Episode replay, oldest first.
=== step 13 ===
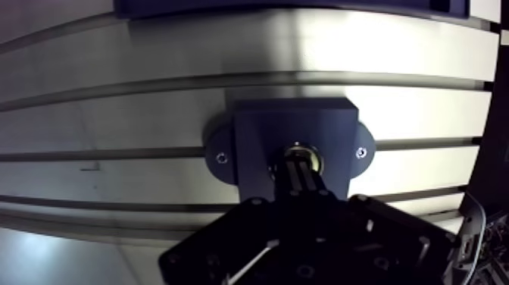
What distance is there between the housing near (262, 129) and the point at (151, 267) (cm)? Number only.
17.8
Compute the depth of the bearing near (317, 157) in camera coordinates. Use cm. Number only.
17.3
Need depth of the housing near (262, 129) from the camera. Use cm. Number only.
16.8
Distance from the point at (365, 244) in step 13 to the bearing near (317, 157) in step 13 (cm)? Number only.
8.7
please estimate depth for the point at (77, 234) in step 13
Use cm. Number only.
23.6
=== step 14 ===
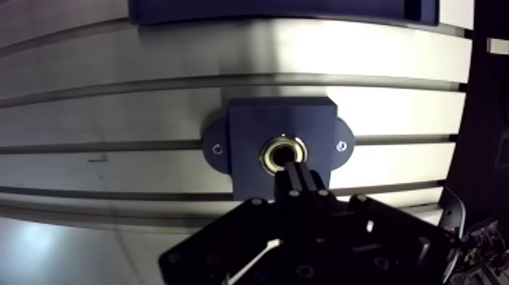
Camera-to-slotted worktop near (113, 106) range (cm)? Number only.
21.5
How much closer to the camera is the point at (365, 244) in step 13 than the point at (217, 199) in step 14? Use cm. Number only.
16.2
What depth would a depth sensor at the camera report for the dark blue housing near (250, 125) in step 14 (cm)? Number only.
19.7
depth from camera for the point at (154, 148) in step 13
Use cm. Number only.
20.9
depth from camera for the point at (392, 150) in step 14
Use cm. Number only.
23.1
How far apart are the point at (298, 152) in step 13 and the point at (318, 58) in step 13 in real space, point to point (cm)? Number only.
6.1
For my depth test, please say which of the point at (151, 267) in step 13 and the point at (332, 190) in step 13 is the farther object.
point at (151, 267) in step 13
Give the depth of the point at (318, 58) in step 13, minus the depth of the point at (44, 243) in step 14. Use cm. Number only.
-9.2
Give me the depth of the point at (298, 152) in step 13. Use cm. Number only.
17.1
